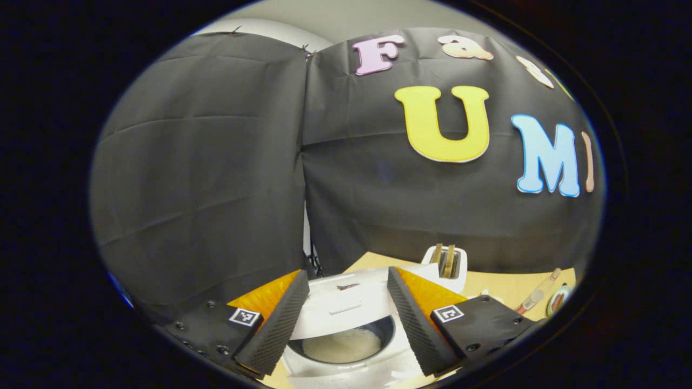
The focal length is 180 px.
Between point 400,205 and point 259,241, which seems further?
point 259,241

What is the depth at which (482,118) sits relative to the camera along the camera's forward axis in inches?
15.22

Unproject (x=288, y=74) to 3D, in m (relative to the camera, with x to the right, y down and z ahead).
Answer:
(-0.341, -0.813, 0.725)

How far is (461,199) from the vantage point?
0.506 metres

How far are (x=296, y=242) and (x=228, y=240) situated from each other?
1.281 ft

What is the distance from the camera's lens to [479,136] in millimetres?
415

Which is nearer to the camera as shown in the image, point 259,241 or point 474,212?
point 474,212

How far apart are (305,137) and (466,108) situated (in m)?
0.762

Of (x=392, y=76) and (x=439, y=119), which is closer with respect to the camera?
(x=439, y=119)

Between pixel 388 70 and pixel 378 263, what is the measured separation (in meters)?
1.002

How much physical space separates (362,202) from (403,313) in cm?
64.7

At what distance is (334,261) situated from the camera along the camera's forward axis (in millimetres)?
965

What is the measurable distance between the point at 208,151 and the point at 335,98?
649 millimetres

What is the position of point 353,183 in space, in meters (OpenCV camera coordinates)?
(0.029, -0.065, 0.731)

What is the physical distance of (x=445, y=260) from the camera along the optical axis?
1.312 feet

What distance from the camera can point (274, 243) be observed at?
0.789m

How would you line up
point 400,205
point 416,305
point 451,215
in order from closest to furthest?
point 416,305
point 451,215
point 400,205

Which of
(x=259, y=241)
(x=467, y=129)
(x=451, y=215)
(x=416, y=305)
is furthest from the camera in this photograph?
(x=259, y=241)

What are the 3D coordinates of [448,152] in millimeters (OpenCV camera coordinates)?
(347, -171, 494)

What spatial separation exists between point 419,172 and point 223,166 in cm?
76.7

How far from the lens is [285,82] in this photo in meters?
0.725

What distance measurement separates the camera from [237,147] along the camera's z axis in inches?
23.83

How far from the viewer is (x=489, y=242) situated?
0.462 metres
